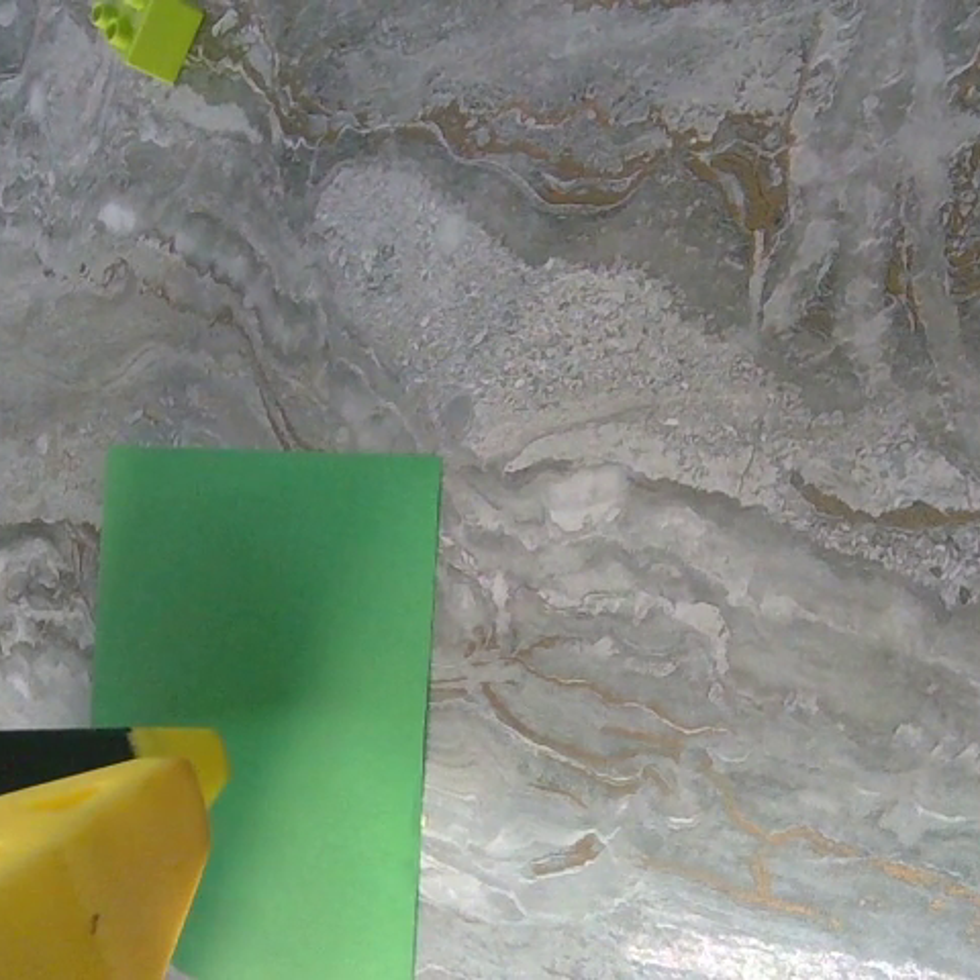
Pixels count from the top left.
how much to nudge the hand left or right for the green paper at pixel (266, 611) Left by 11.2 cm
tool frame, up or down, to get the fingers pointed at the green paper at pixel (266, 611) Down
